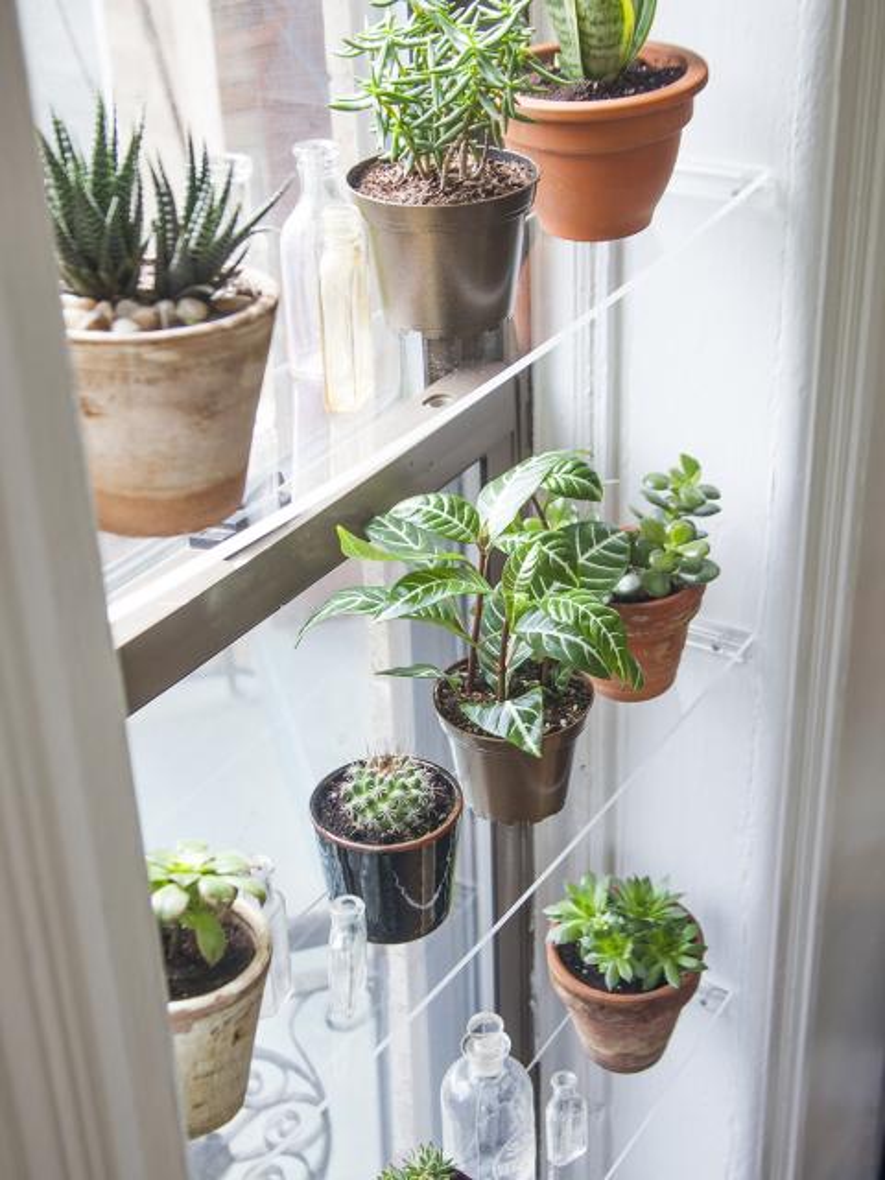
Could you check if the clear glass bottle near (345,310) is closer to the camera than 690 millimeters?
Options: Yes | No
No
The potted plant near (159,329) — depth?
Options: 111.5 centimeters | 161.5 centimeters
111.5 centimeters
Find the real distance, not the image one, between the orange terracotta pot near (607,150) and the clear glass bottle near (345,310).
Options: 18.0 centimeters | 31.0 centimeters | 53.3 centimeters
18.0 centimeters
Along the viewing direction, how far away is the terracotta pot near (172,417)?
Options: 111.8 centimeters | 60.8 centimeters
111.8 centimeters
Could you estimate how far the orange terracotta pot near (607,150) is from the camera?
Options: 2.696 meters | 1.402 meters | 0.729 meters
1.402 meters
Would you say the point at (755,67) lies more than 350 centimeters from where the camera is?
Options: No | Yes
No
